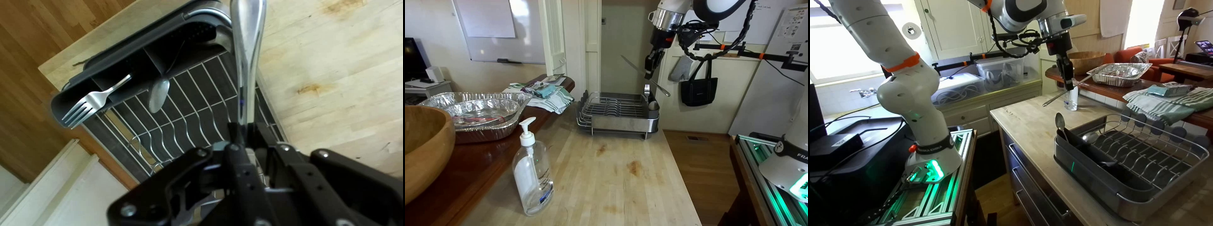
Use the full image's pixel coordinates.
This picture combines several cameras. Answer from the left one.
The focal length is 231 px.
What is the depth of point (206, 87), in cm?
42.9
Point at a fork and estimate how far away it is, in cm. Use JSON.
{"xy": [91, 102], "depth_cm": 33.6}
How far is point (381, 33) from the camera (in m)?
0.393
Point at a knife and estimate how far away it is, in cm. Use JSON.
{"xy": [248, 34], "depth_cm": 14.8}
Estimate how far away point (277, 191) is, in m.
0.096
